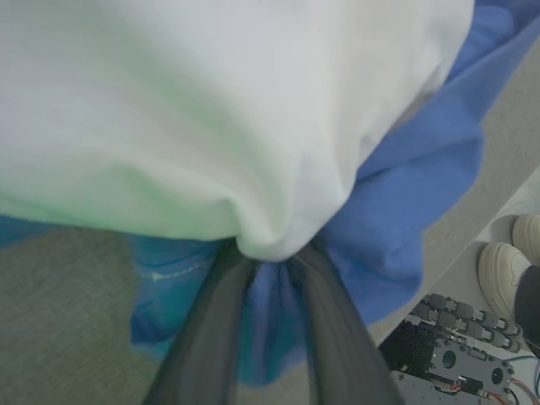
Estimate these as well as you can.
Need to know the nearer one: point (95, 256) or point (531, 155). point (95, 256)
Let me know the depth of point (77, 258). It's about 94mm away.
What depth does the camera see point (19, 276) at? 87mm or so.
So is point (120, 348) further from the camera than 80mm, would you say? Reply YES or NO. YES.
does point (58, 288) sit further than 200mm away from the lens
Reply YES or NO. NO.
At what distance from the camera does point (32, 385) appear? Roughly 89mm.
